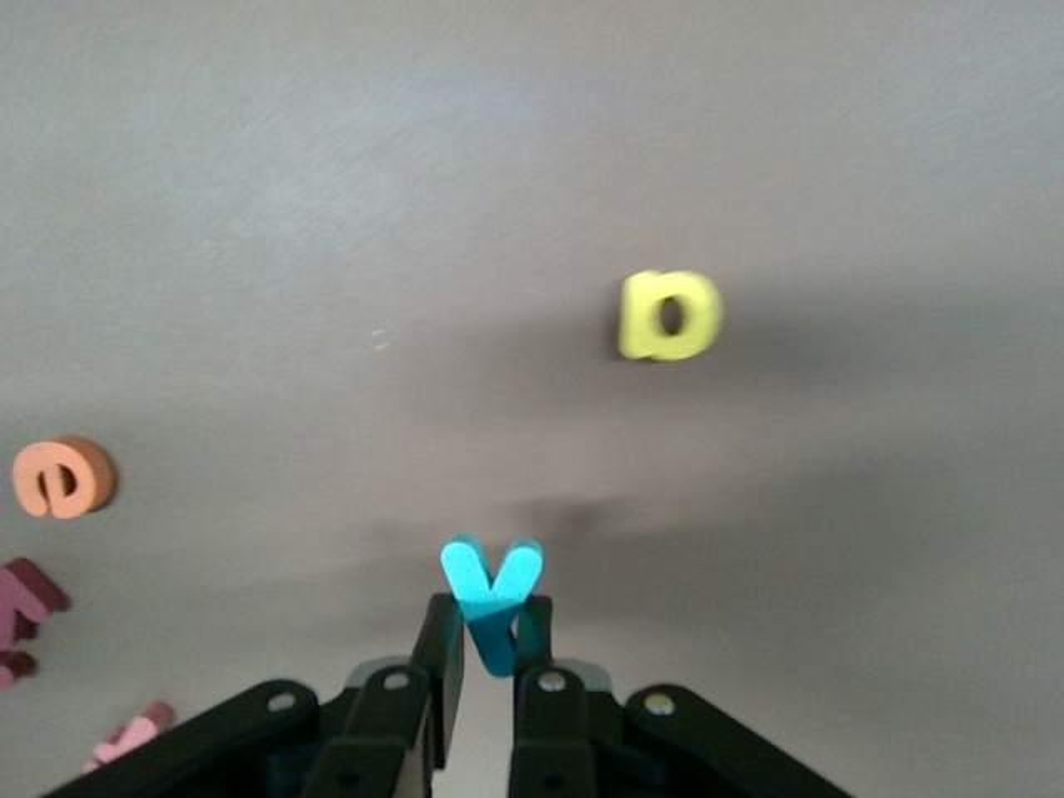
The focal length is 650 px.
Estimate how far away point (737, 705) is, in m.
0.214
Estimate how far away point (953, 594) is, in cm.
20.4
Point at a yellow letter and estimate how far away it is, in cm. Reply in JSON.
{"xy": [644, 339], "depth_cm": 18.2}
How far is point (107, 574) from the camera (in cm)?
21.0
